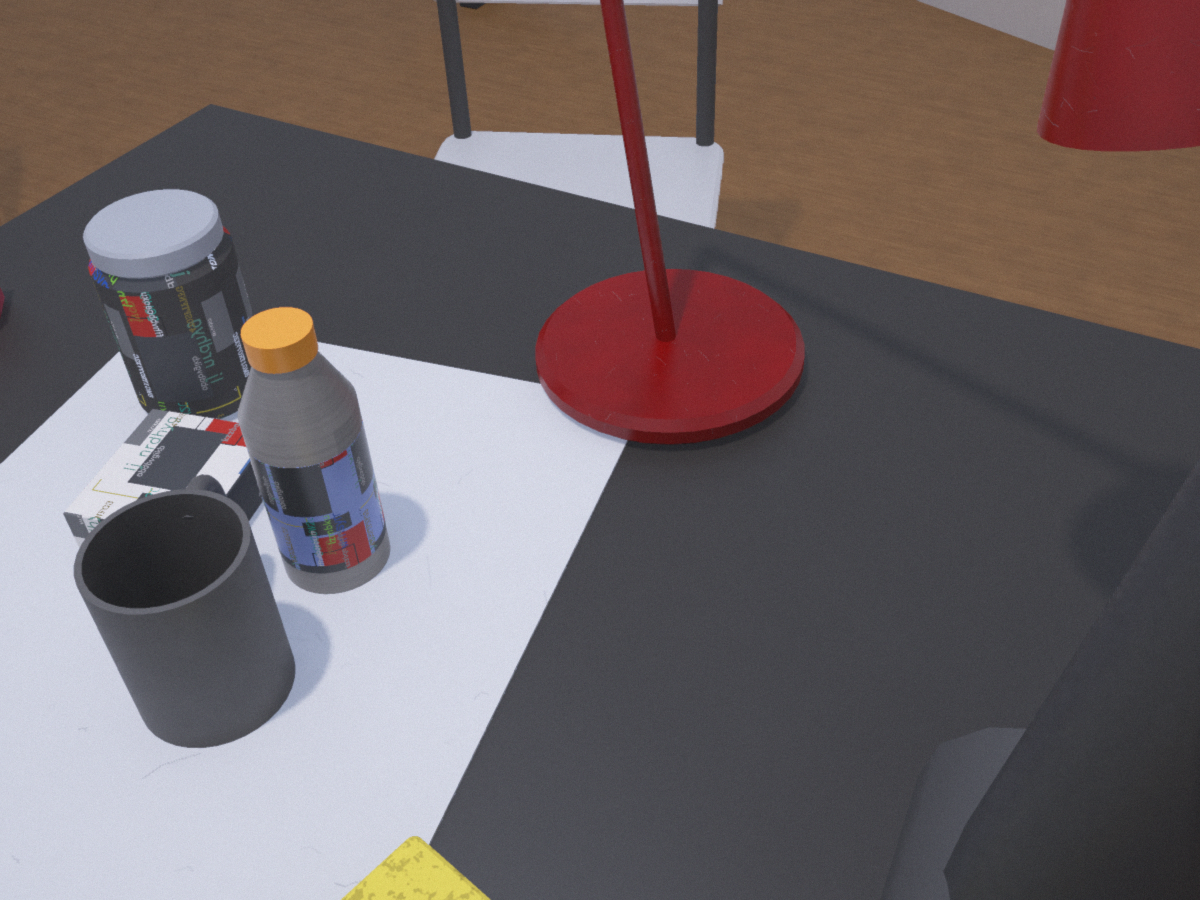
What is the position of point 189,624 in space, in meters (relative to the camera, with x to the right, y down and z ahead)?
(-0.160, 0.068, 0.461)

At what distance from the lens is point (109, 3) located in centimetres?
359.8

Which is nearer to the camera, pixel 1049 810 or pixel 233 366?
pixel 1049 810

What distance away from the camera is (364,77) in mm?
3128

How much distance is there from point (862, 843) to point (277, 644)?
0.844 feet

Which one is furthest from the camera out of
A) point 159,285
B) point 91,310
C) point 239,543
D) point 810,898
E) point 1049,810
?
point 91,310

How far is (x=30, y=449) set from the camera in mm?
663

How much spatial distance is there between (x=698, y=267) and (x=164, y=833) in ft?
1.552

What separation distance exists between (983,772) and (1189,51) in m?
0.213

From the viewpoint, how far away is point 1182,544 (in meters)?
0.213

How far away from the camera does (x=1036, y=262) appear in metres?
2.353

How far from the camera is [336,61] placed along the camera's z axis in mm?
3212

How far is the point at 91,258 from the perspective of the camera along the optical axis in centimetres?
61.4

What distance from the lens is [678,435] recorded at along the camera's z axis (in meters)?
0.635

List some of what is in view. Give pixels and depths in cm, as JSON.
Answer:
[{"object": "jar", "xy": [173, 300], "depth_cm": 61.4}]

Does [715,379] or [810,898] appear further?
[715,379]

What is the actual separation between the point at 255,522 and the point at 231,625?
144 millimetres

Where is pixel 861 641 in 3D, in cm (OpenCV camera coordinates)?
(12.0, 8.8, 54.1)
